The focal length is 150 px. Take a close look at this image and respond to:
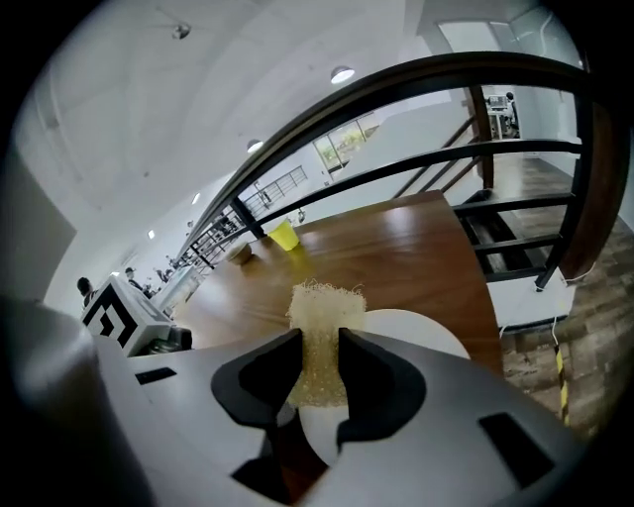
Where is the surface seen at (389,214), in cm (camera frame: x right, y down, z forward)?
(14.6, -8.9, 29.4)

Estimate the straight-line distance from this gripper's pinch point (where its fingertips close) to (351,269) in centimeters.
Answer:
14.4

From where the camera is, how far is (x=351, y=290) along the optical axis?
0.668ft

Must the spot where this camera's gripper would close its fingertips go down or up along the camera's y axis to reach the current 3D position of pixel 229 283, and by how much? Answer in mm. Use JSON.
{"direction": "down", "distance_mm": 36}

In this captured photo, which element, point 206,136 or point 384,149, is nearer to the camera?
point 384,149

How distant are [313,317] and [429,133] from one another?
2006mm

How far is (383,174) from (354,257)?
0.287 m

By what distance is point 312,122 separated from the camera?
310mm

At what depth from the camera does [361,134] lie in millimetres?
4823

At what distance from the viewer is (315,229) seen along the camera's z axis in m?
0.421

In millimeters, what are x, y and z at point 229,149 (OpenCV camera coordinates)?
(-2845, -3373, 3667)

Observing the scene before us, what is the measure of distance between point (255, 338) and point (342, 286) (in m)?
0.166

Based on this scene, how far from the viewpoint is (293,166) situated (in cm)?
587.7

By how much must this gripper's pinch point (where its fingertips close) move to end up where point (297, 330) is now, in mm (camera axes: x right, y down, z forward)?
(-9, -1, -7)

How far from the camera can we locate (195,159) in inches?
121.21

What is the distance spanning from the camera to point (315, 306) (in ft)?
0.352

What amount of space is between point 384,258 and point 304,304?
0.508 feet

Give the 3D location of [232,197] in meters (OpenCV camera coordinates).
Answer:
(-0.426, -0.287, 0.638)

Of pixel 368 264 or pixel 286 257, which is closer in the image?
pixel 368 264

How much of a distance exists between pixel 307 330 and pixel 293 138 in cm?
47.0

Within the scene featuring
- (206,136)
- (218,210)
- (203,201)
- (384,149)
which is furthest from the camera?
(203,201)

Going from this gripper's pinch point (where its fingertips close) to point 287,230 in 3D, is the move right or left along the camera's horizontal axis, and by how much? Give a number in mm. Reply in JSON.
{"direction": "left", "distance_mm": 76}

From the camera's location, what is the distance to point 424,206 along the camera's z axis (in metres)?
0.253

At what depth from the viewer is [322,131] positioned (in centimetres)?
33.0

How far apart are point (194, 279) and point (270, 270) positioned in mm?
1961

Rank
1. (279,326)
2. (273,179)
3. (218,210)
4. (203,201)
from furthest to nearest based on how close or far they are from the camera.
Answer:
(273,179) → (203,201) → (218,210) → (279,326)

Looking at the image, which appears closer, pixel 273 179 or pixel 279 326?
pixel 279 326
